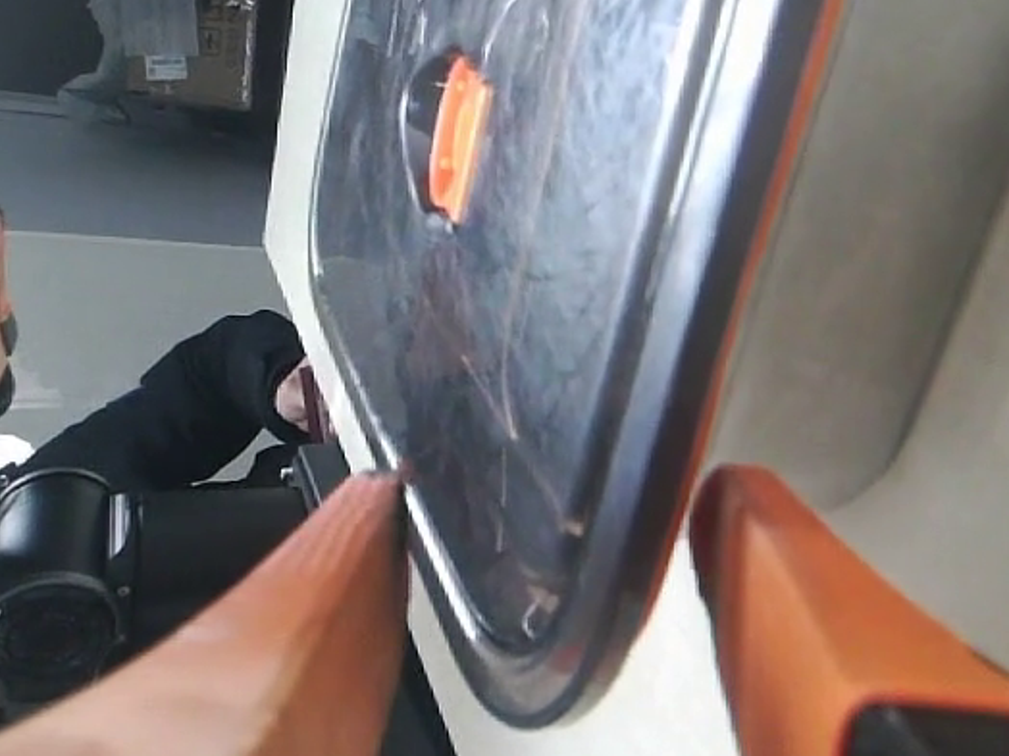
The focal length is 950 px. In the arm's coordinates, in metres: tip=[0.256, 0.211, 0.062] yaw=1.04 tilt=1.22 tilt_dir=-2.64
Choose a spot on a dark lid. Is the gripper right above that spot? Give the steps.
Dark lid: at (524, 266)
Where the gripper would land: (602, 533)
Error right in the image: about -0.024 m
Error up in the image: about 0.038 m
Image right, in the arm's axes = (cos(yaw), sin(yaw)) = (cos(1.04), sin(1.04)) = (0.506, 0.862)
Image up, in the arm's axes = (-sin(yaw), cos(yaw)) = (-0.862, 0.506)
Move = error right * image right + error up * image up = -0.024 * (0.506, 0.862) + 0.038 * (-0.862, 0.506) = (-0.045, -0.001) m
New position = tip + move = (0.256, 0.211) + (-0.045, -0.001) = (0.211, 0.210) m
Distance to move = sqrt((-0.045)^2 + (-0.001)^2) = 0.045 m
Lined up (within 0.02 m)? 0.045 >= 0.02, so no
